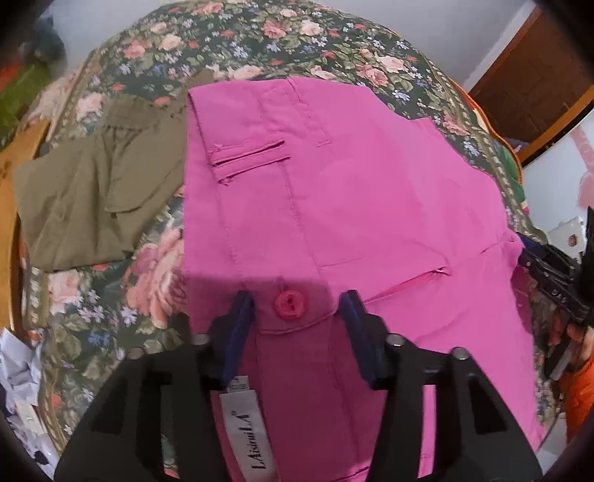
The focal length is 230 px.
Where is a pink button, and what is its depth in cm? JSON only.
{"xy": [288, 303], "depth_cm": 11.1}
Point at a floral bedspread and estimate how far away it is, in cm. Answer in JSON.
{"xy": [260, 45], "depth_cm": 28.6}
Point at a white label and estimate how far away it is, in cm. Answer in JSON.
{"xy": [247, 430], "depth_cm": 8.4}
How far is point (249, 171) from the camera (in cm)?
12.8
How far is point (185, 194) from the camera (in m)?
0.121
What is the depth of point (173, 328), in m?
0.101
